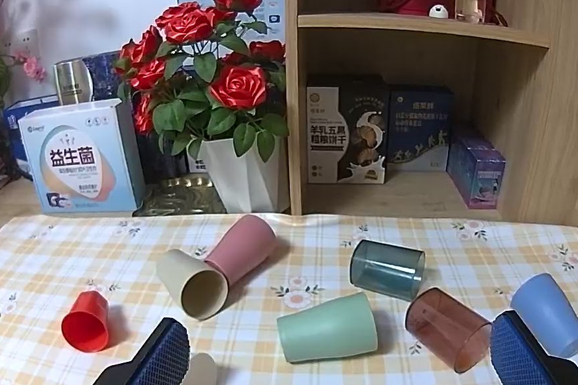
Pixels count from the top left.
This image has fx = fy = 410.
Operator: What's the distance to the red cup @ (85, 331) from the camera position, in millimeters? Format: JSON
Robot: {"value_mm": 451}
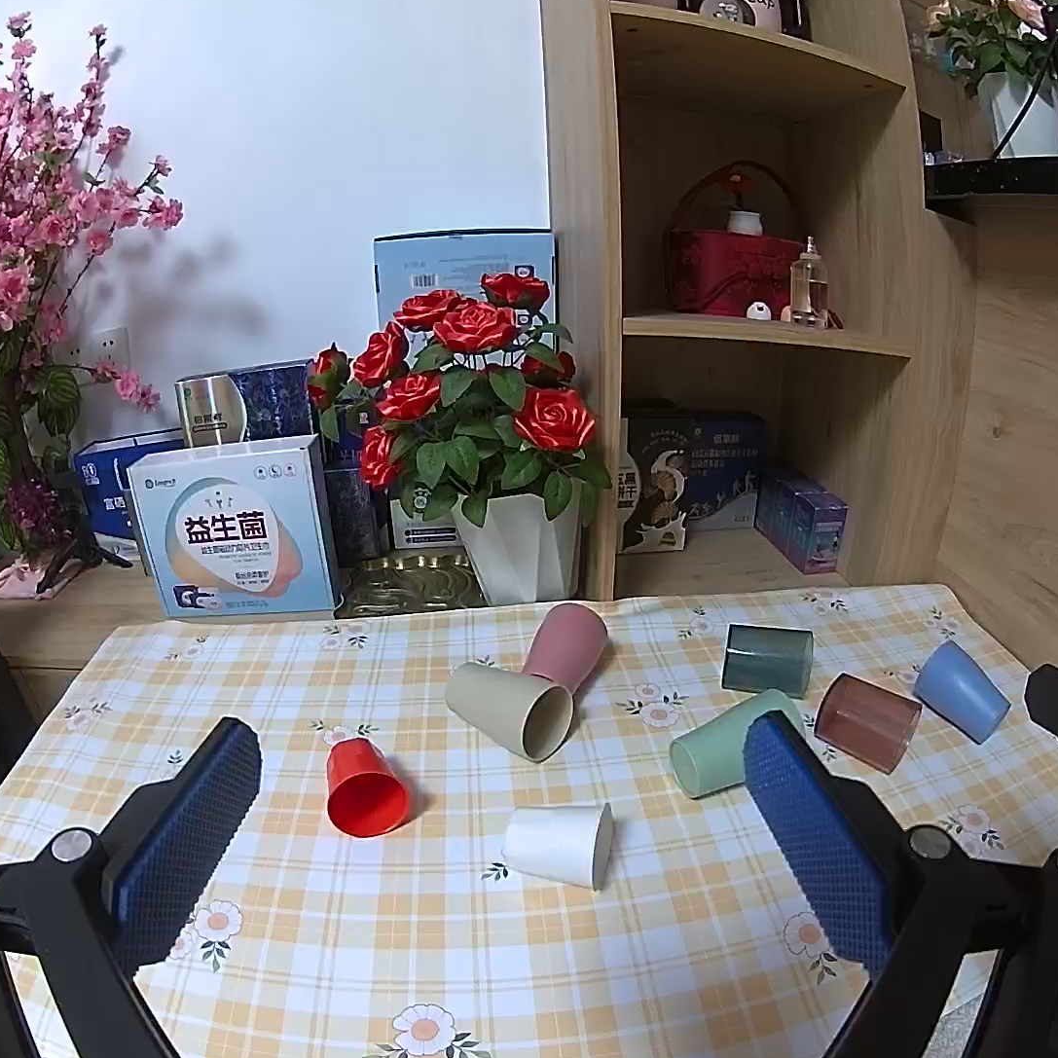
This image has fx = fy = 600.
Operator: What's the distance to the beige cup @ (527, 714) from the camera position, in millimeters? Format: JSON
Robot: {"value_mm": 474}
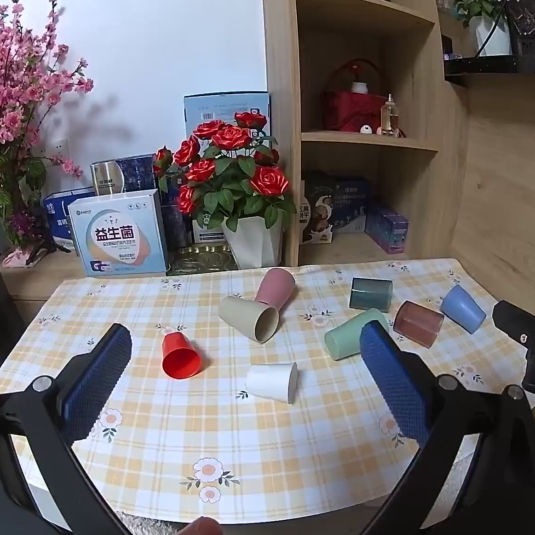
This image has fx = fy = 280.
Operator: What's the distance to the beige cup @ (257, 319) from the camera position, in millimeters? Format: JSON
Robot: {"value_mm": 474}
